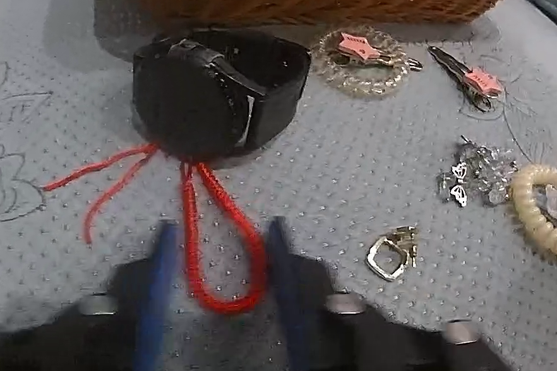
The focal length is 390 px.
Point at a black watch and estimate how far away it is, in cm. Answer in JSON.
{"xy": [211, 93], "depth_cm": 12.8}
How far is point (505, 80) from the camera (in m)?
0.201
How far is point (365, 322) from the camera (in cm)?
6.9
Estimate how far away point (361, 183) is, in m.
0.146
